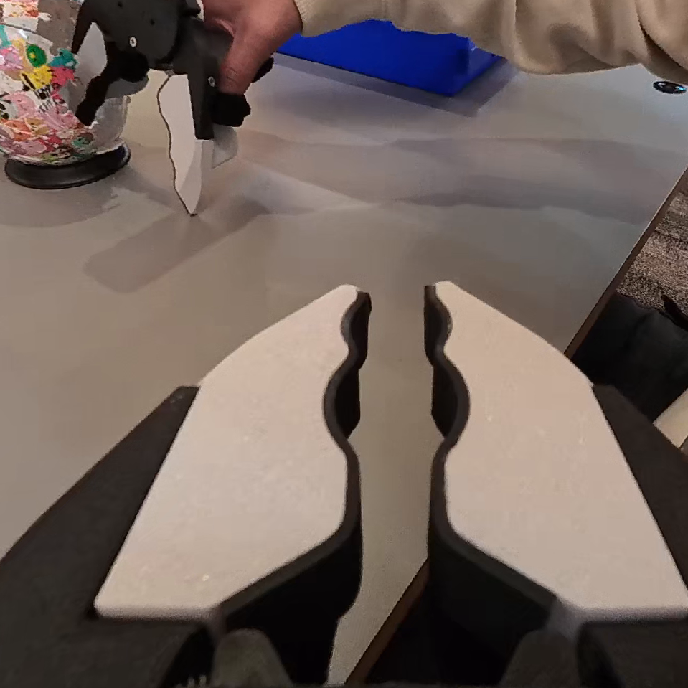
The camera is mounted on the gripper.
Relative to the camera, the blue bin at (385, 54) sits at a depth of 58.1cm.
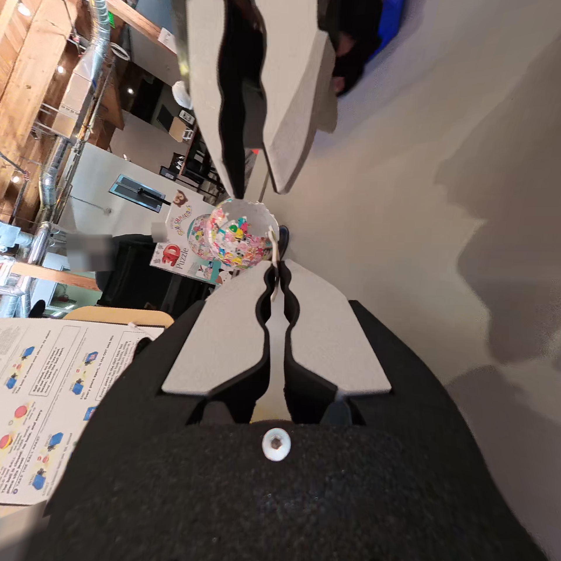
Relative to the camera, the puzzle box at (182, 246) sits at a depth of 57.0cm.
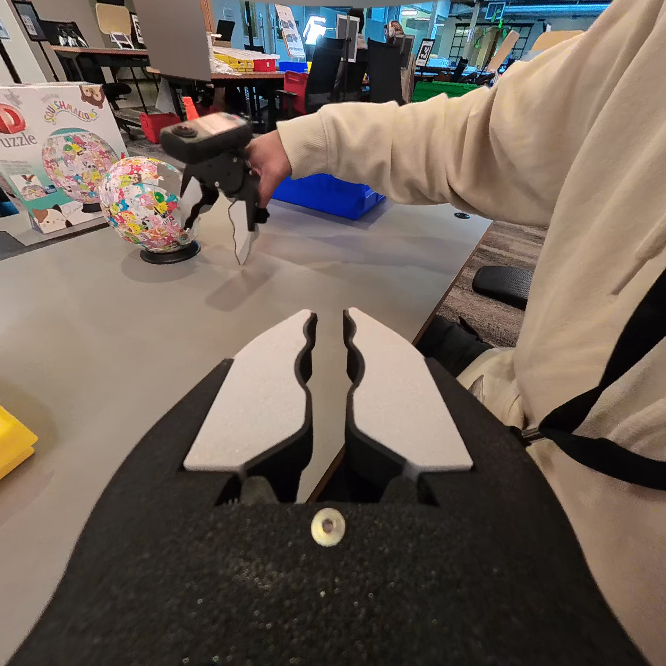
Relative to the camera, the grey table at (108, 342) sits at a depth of 31.5cm.
